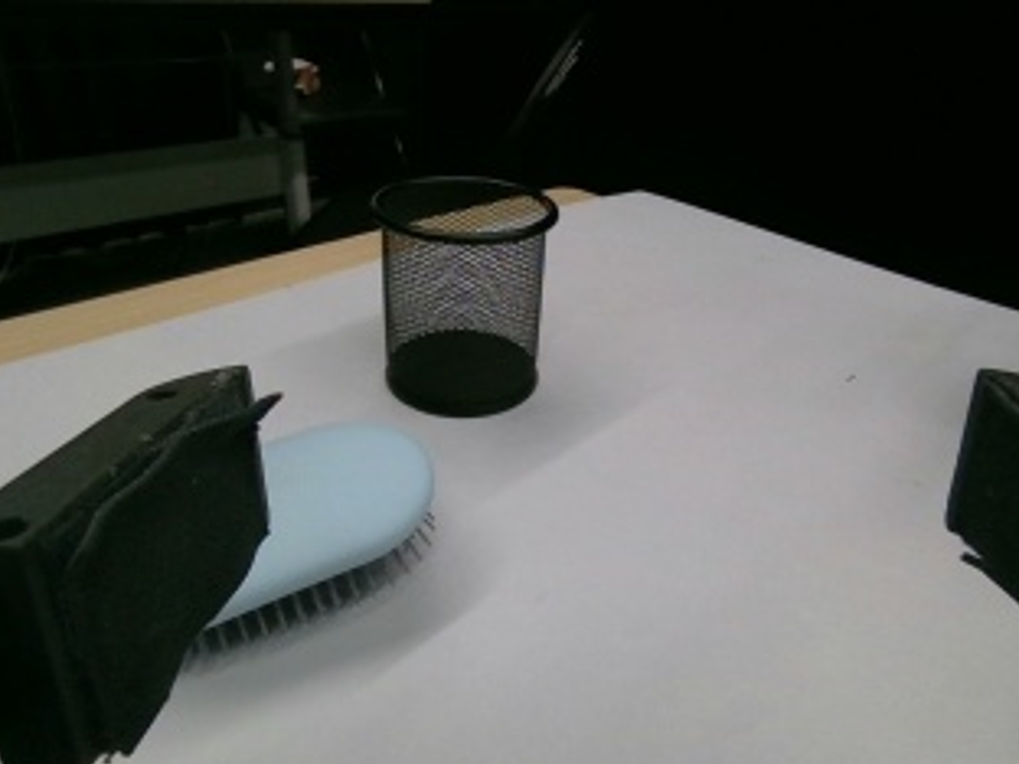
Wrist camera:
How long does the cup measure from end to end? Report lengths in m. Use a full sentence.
The longest measurement of the cup is around 0.126m.
